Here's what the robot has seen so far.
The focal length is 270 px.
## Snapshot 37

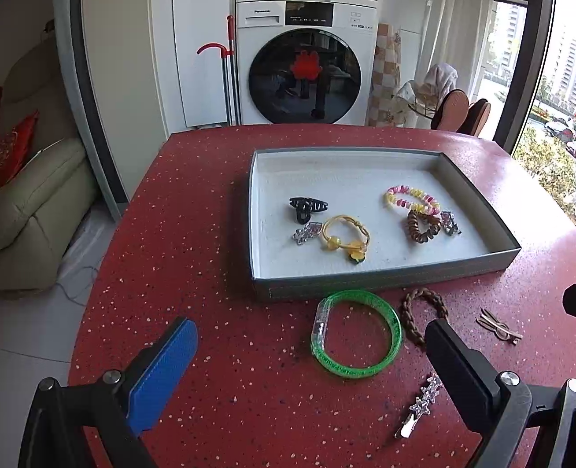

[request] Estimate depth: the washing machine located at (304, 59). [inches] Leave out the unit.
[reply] 38.2
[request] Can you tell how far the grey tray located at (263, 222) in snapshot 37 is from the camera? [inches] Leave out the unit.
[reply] 11.7
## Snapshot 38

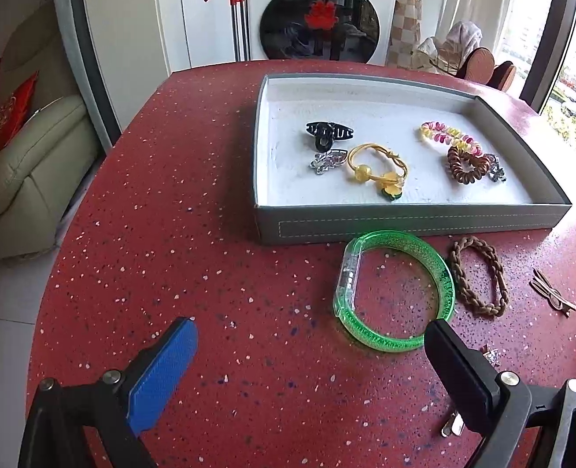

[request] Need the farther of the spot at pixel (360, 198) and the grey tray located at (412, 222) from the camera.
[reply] spot at pixel (360, 198)
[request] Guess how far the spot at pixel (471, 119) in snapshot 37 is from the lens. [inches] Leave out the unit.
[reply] 30.1
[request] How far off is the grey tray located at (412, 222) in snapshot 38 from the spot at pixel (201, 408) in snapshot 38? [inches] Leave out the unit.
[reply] 6.4
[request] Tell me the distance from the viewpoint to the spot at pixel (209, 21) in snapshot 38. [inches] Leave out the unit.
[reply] 32.1
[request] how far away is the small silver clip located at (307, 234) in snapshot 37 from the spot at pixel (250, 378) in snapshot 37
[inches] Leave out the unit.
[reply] 5.9
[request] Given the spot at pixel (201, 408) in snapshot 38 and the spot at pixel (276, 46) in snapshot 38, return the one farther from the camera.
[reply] spot at pixel (276, 46) in snapshot 38
